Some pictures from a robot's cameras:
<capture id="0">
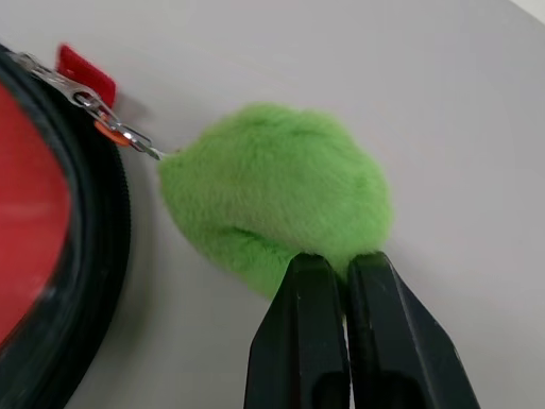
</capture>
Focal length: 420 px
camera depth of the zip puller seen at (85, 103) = 12.5 centimeters
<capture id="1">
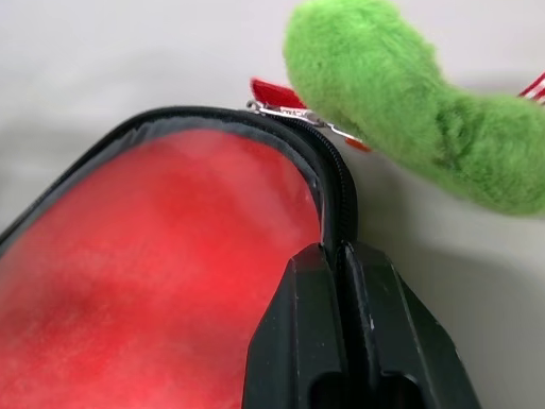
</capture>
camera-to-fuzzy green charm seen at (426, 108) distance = 8.7 centimeters
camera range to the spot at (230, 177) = 12.3 centimeters
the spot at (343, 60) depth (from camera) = 9.7 centimeters
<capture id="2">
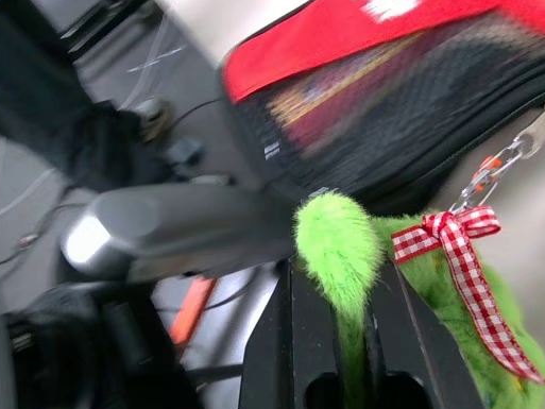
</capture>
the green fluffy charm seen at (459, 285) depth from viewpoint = 8.8 centimeters
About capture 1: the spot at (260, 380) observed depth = 6.0 centimeters
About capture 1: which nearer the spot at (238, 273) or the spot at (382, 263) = the spot at (382, 263)
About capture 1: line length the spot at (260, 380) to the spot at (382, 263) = 3.2 centimeters
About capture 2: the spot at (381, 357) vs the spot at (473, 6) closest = the spot at (381, 357)
